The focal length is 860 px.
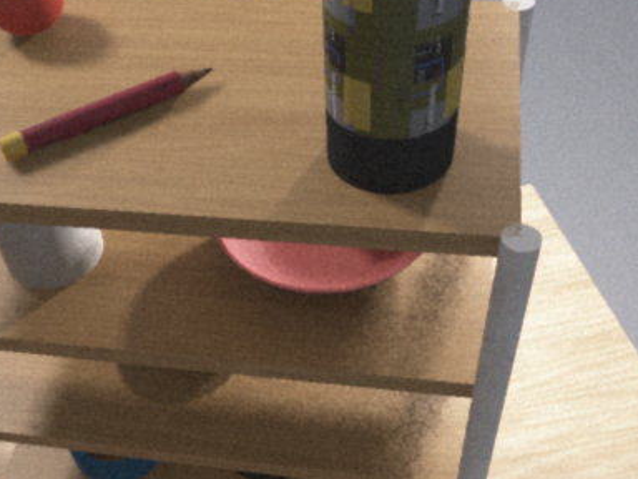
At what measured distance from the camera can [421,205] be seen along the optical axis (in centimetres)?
49.9

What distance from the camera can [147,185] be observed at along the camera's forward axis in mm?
521

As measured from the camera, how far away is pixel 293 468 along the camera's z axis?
691 mm

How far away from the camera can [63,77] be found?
1.986 ft

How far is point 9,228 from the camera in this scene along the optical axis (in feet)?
1.989
